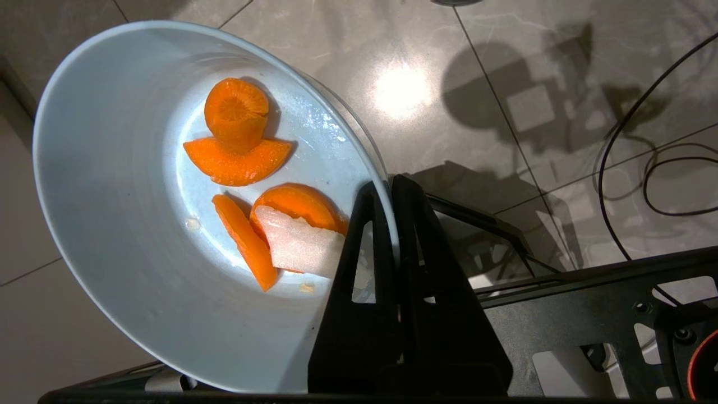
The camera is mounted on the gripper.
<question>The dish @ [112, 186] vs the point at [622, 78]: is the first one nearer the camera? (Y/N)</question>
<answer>Y</answer>
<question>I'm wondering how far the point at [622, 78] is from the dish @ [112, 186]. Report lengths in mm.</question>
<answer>Approximately 742 mm.</answer>
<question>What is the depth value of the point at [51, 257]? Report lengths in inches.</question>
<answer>Close to 31.1 in.</answer>
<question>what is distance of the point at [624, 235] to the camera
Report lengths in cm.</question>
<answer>Maybe 70.1 cm.</answer>
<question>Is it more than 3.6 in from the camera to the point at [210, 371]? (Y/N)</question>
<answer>Y</answer>
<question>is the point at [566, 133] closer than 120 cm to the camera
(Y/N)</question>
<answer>Y</answer>
